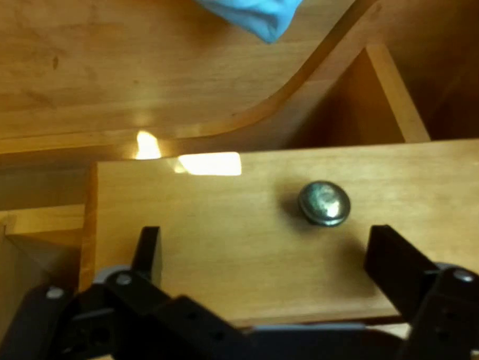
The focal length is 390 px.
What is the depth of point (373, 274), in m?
0.15
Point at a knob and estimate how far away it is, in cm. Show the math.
Location: (323, 203)
Edges: (297, 203), (350, 203)
Size in pixels = 350 - 297 = 53 px
True size ≈ 2.2 cm
Distance from the camera = focal length * true size / size in pixels = 390 * 2.2 / 53 = 16.2 cm
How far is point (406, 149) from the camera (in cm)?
20.0
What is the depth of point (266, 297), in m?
0.16
